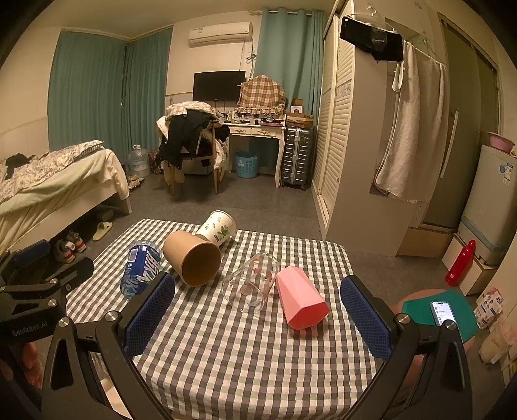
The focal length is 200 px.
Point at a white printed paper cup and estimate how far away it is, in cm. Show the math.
Location: (217, 228)
Endpoints: (207, 219), (230, 239)
Apparent size = sqrt((230 - 207)**2 + (239 - 219)**2) = 30 px
True size ~ 6.6 cm
Depth = focal length * true size / apparent size = 200 * 6.6 / 30 = 44.0 cm
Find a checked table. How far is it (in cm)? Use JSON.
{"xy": [252, 362], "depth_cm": 21.8}
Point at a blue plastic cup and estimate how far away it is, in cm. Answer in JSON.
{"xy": [141, 270], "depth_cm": 27.1}
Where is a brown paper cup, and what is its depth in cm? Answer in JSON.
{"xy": [194, 260], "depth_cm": 36.9}
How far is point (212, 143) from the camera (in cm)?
173.1
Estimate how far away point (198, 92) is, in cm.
226.8
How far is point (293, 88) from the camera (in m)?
2.095
